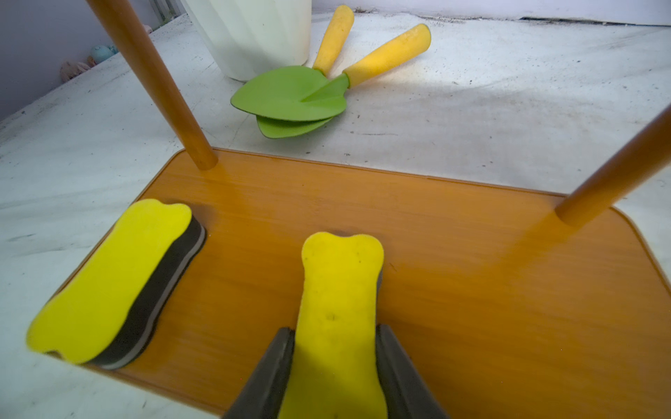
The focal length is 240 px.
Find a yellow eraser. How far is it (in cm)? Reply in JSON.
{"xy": [96, 322], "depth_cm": 9.6}
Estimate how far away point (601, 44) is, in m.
0.271
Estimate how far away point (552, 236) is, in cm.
12.8
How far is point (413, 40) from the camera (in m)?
0.236
